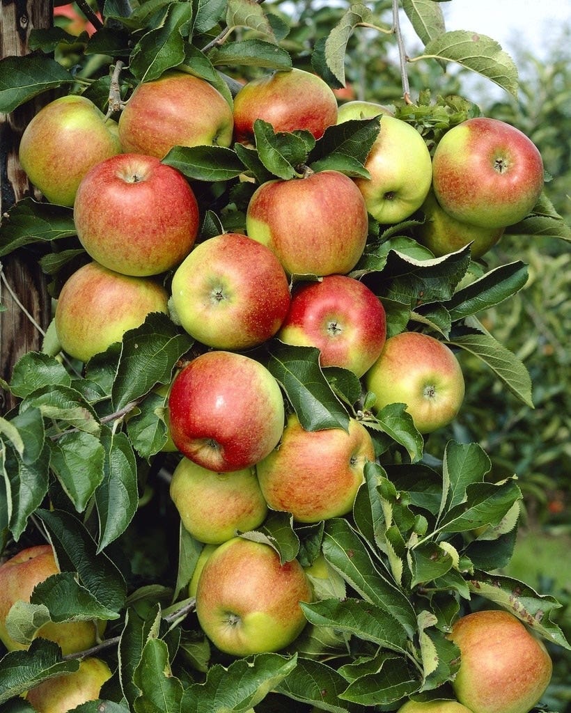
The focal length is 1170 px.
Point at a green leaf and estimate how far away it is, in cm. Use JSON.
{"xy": [475, 57], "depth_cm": 82.3}
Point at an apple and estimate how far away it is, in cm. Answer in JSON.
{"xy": [136, 214], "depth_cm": 70.6}
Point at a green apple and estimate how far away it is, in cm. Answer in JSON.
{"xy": [316, 471], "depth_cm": 70.8}
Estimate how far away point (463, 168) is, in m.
0.763
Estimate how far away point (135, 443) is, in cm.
68.9
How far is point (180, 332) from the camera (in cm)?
72.8
